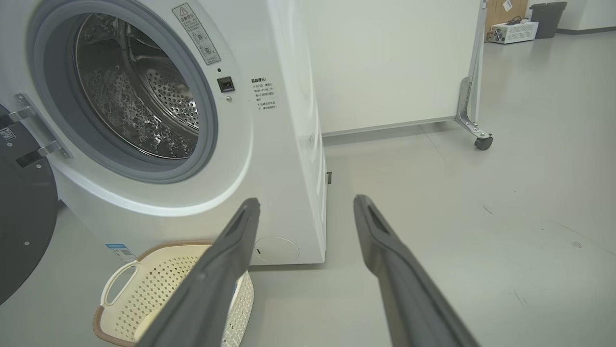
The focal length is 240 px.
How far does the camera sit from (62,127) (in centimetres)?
43.8

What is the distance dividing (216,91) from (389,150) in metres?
0.812

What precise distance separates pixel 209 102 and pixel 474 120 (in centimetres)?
109.3

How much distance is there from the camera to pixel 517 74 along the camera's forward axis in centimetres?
147.5

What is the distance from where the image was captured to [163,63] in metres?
0.661

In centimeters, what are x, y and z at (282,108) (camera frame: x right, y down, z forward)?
(-3.6, -9.7, 36.5)

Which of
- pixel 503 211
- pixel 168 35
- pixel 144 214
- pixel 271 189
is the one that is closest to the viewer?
pixel 168 35

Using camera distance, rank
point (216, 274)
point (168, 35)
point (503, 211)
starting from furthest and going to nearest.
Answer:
point (503, 211), point (168, 35), point (216, 274)

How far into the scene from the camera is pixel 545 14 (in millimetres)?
2181

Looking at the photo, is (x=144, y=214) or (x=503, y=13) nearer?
(x=144, y=214)

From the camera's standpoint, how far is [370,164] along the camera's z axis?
37.70 inches

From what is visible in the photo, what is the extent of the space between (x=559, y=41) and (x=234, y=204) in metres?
3.116

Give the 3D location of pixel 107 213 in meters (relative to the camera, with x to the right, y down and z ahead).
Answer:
(-0.466, 0.098, 0.548)

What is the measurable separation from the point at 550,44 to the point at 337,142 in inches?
90.69

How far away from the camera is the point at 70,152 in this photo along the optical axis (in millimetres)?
473

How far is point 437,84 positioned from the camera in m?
0.947

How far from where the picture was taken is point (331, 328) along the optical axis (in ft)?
1.606

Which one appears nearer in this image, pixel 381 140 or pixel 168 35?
pixel 168 35

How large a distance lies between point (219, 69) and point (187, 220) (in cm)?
34.5

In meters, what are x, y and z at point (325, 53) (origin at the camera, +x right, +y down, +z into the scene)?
(0.069, -0.443, 0.896)

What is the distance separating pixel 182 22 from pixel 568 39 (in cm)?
320.0

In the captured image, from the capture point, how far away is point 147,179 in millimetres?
497

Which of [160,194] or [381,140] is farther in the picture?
[381,140]
